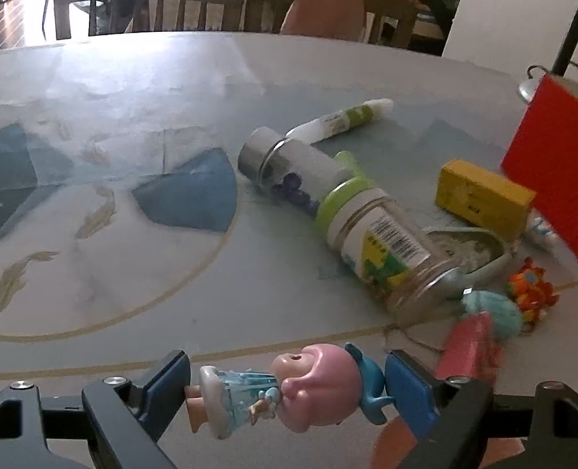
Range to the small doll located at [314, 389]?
Approximately 12.7 cm.
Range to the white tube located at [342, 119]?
Approximately 34.9 cm.
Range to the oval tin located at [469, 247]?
Approximately 25.5 cm.
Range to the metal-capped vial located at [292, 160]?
Approximately 25.4 cm.
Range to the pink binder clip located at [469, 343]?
Approximately 18.8 cm.
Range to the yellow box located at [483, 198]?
Approximately 27.4 cm.
